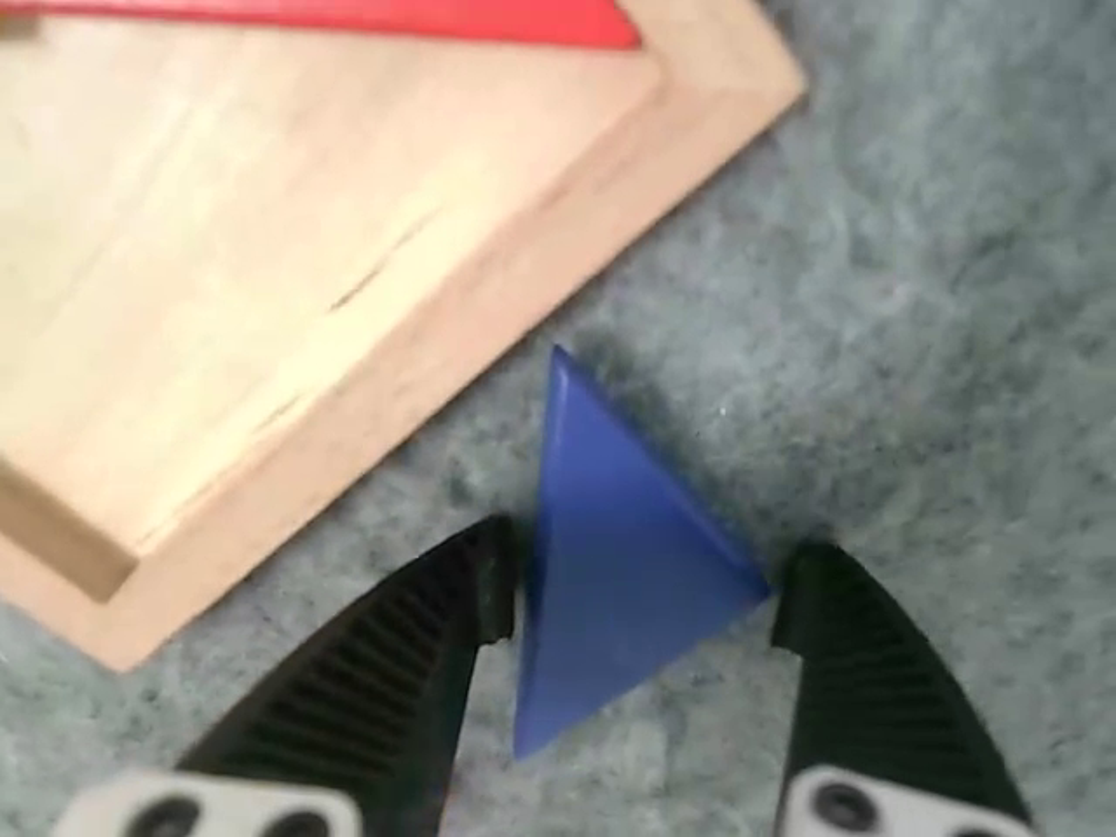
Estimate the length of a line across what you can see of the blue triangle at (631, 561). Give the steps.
Actual size ≈ 3.2 cm
Opposite edges: (532, 552), (761, 574)
Size in pixels = √((761 - 532)² + (574 - 552)²) = 230 px
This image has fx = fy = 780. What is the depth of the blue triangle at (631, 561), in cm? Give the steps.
Depth = focal length · actual size / size in pixels = 780 · 3.2 / 230 = 10.9 cm
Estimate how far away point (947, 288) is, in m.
0.101
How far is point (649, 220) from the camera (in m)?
0.088
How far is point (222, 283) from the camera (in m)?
0.098
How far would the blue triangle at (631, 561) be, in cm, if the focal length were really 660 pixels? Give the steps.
Depth = focal length · actual size / size in pixels = 660 · 3.2 / 230 = 9.2 cm
